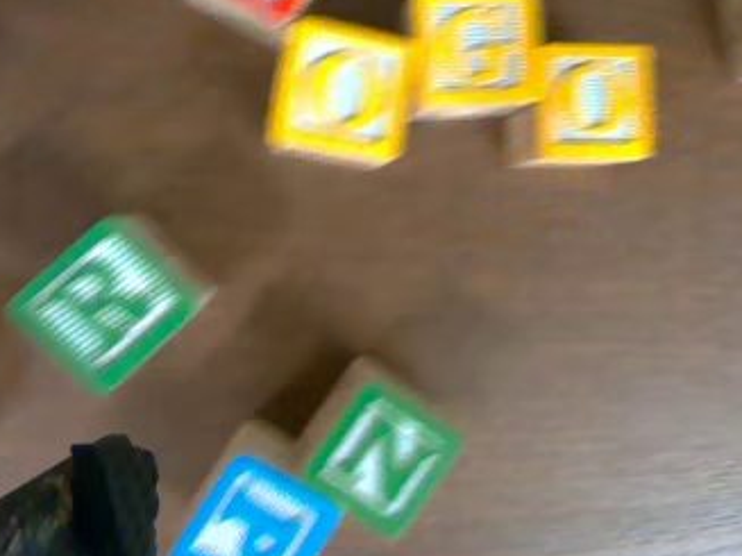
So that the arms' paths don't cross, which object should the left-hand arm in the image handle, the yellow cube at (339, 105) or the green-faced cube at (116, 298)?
The green-faced cube
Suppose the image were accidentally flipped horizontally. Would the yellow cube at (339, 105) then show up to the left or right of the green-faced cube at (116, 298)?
Left
